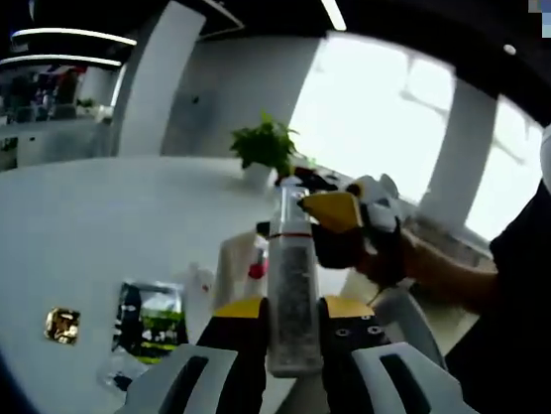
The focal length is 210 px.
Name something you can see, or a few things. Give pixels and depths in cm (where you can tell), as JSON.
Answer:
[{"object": "potted plant", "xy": [265, 146], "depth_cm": 97.1}, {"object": "tall white bottle", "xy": [292, 270], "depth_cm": 10.2}, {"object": "white table", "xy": [67, 220]}, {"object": "small gold packet", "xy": [61, 325]}, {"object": "white tube", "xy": [238, 264], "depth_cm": 20.1}]

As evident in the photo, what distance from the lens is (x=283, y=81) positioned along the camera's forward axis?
2234 millimetres

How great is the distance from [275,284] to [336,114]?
2.33 meters

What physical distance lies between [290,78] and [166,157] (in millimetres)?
1838

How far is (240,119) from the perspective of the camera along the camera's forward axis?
8.319 feet

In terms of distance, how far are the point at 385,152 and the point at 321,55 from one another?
1383 millimetres

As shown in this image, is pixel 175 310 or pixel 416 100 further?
pixel 416 100

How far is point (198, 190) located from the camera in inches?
31.08

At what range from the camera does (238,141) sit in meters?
1.02

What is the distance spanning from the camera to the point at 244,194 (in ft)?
3.00

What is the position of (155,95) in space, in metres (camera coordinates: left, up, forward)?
(1.550, 1.399, 2.084)

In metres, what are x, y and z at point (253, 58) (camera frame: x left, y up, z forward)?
(0.323, 1.978, 2.293)

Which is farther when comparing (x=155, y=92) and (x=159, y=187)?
(x=155, y=92)

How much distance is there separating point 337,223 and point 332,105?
2.31m

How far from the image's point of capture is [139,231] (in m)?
0.42

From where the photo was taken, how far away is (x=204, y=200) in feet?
2.35

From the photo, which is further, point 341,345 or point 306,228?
point 306,228

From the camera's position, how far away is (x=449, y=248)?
5.292 ft
